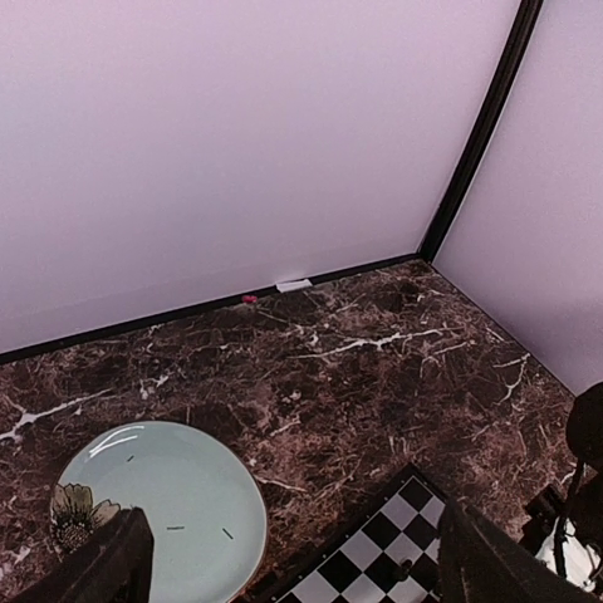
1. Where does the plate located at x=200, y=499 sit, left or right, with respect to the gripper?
left
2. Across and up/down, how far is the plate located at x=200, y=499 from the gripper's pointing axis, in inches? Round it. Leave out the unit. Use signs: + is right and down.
[-3, 9]
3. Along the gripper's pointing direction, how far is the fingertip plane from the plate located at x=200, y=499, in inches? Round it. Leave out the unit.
8
